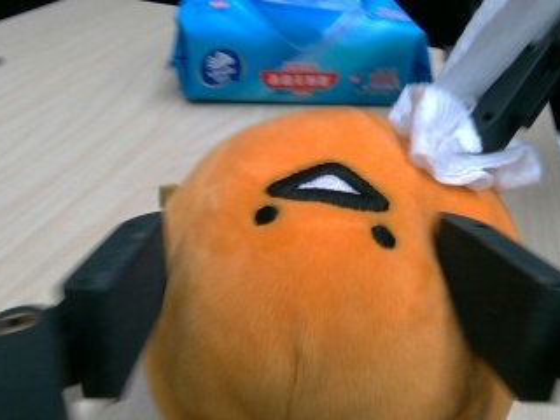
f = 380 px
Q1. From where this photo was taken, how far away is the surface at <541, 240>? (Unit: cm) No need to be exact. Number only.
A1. 22

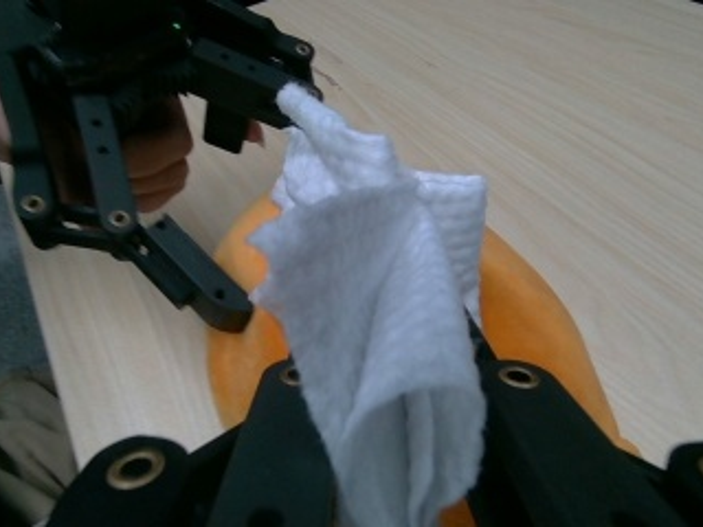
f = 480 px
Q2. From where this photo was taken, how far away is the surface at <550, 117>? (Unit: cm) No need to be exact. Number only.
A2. 35

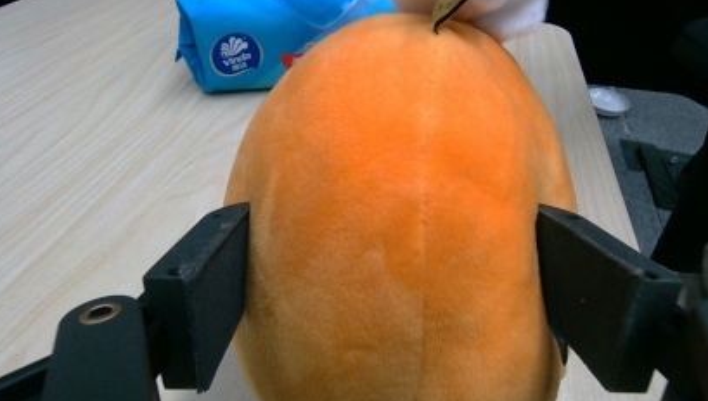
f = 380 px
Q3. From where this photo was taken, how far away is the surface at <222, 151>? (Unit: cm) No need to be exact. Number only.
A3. 24

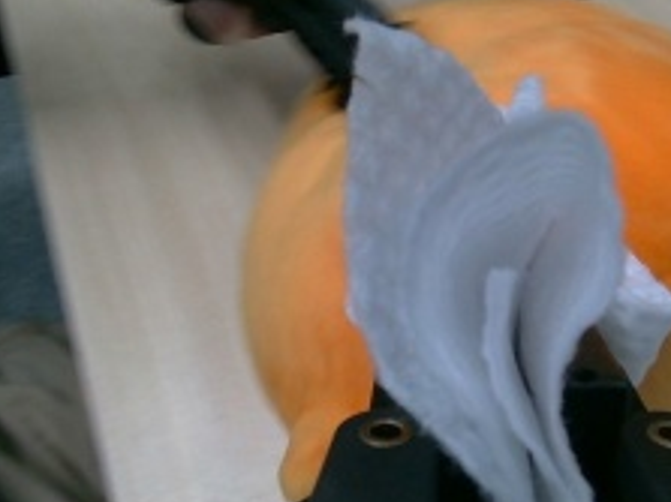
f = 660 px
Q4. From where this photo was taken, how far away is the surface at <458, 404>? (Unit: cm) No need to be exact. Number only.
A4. 7

